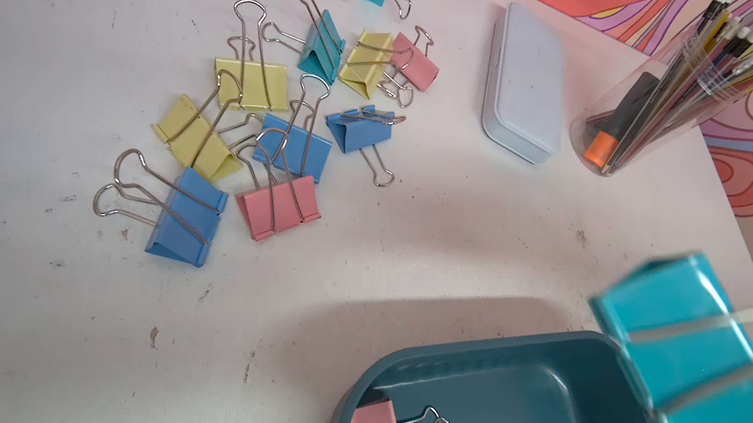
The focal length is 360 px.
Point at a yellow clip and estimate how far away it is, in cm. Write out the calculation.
Pixel: (218, 164)
Endpoints: (177, 159), (211, 131)
Apparent size = √((211 − 177)² + (159 − 131)²) = 44 px
Actual size ≈ 3.0 cm
Distance from the camera = focal length × actual size / apparent size = 360 × 3.0 / 44 = 24.5 cm
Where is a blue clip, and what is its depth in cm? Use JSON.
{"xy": [673, 292], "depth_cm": 10.6}
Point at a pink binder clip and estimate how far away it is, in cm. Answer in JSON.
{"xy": [279, 207], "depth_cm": 25.9}
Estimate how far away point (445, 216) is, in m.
0.34
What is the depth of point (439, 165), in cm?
35.3
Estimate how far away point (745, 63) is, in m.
0.32
